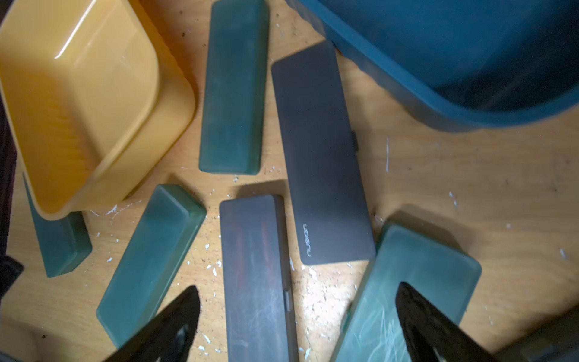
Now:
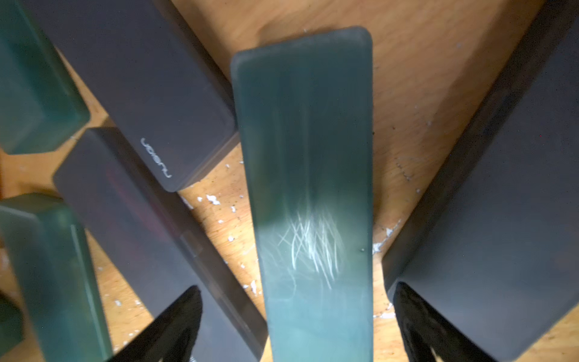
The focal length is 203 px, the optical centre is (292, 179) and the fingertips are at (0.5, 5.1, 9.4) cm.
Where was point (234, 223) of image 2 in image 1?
[319, 299]
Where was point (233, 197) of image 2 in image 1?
[329, 282]
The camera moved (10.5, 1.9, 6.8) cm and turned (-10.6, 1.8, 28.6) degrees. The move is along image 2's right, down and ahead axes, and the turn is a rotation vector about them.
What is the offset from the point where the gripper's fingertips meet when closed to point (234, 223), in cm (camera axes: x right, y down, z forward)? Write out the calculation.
Match in image 1: (319, 299)
Lens distortion: small
Without the rotation = (319, 299) rotated by (10.6, -1.8, -28.6) degrees = (352, 231)
Parallax in x = 352 - 234 = 118 px
Pixels from centre = 352 - 292 = 60 px
Depth = (focal length * move right - pixels from centre * move ahead) / parallax = (203 * 10.5 - 60 * 6.8) / 118 = (2131.5 - 408) / 118 = 1723.5 / 118 = 14.6 cm
Right of the camera: about -4.2 cm
Down from the camera: about 3.0 cm
From the fingertips = (right, down, depth) - fingertips = (-4.2, 3.0, 14.6) - (0.5, 5.1, 9.4) = (-4.7, -2.1, 5.2) cm
If I closed now, would that point be between the fingertips? no
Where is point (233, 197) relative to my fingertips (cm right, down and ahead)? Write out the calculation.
Match in image 1: (329, 282)
Lens distortion: small
Without the rotation = (329, 282) rotated by (10.6, -1.8, -28.6) degrees = (353, 213)
Parallax in x = 353 - 233 = 120 px
Pixels from centre = 353 - 292 = 61 px
Depth = (focal length * move right - pixels from centre * move ahead) / parallax = (203 * 10.5 - 61 * 6.8) / 120 = (2131.5 - 414.8) / 120 = 1716.7 / 120 = 14.3 cm
Right of the camera = (x - centre x) * depth / focal length = (233 - 292) * 14.3 / 203 = -4.2 cm
Down from the camera = (y - centre y) * depth / focal length = (197 - 179) * 14.3 / 203 = 1.3 cm
From the fingertips = (right, down, depth) - fingertips = (-4.2, 1.3, 14.3) - (0.5, 5.1, 9.4) = (-4.7, -3.8, 4.9) cm
If I closed now, would that point be between the fingertips? no
